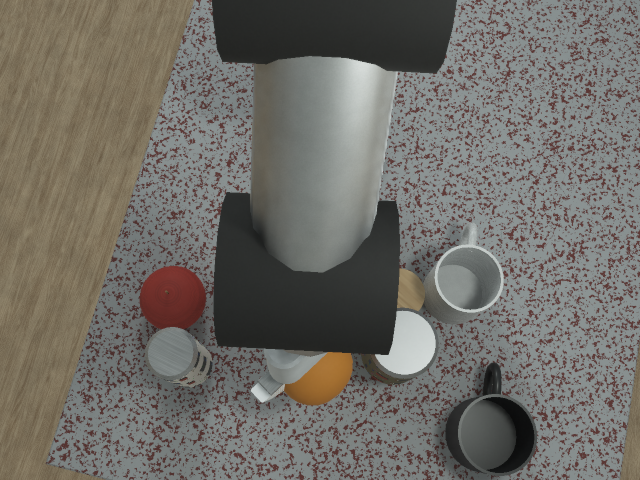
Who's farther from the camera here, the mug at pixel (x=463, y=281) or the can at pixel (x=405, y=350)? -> mug
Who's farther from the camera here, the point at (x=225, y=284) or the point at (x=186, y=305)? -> point at (x=186, y=305)
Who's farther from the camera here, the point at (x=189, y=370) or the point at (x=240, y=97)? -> point at (x=240, y=97)
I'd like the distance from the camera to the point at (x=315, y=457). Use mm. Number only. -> 873
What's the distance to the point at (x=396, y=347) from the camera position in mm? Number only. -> 795
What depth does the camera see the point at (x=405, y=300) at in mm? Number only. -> 893
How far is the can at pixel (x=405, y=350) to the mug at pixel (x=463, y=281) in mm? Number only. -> 165
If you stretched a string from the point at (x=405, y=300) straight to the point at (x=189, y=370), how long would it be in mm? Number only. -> 270
